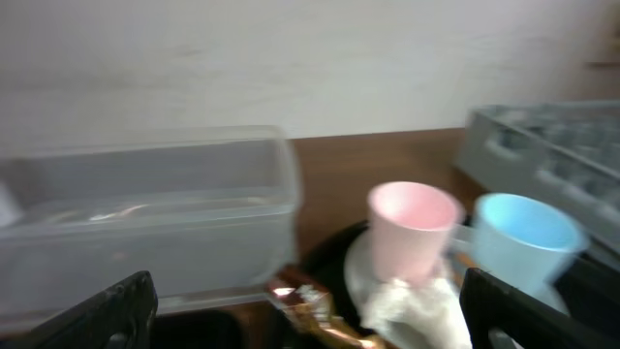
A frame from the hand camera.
Q1. Would the light-blue cup at column 505, row 251 be to the right of the fingers in this picture? (yes/no)
A1. Yes

Q2. Does the pink cup at column 417, row 212 lie within 11 centimetres of the gripper's fingertips in a direct line? (yes/no)
A2. No

